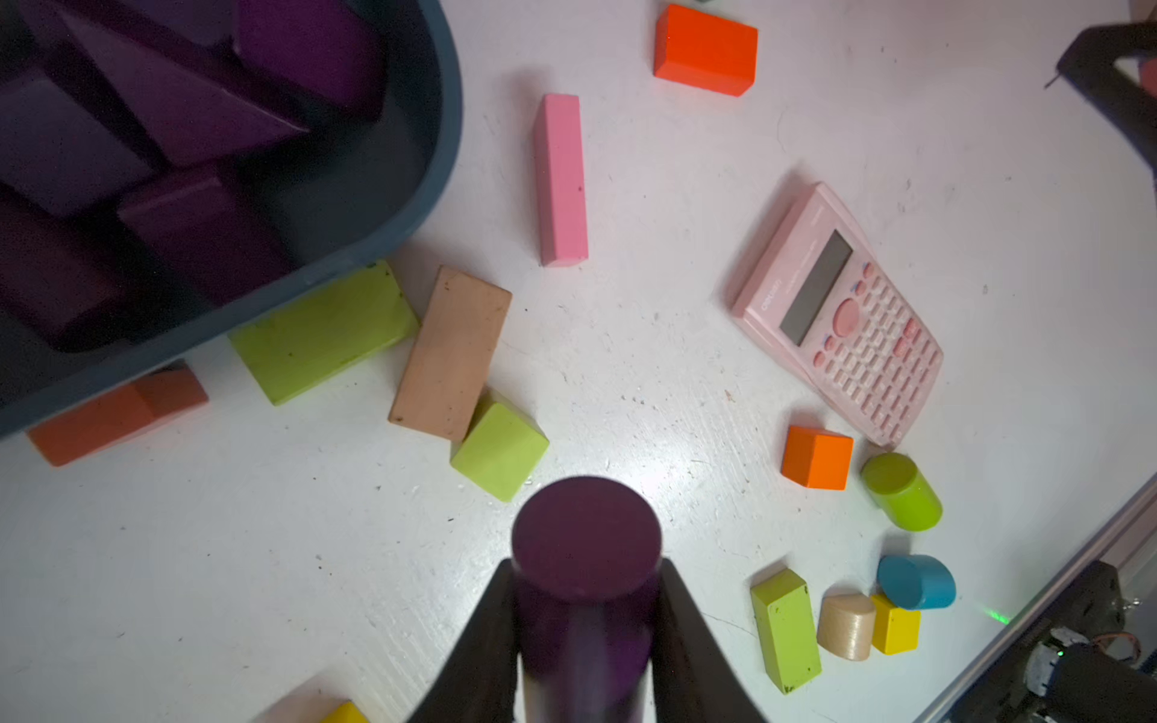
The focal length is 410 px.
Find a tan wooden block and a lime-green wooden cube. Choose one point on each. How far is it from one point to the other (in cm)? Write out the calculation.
Tan wooden block: pixel (450, 353), depth: about 15.2 cm
Lime-green wooden cube: pixel (501, 447), depth: about 16.1 cm
Gap across the image: about 3.9 cm
Depth gap = 16.1 - 15.2 = 0.9 cm
Straight-line distance = sqrt(gap across the image^2 + depth gap^2) = sqrt(3.9^2 + 0.9^2) = 4.0 cm
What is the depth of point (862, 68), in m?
0.23
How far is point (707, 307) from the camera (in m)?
0.21
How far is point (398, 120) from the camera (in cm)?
16.1
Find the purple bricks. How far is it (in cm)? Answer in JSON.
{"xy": [168, 105], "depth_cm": 11.8}
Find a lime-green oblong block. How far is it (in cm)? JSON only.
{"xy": [322, 332], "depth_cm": 15.2}
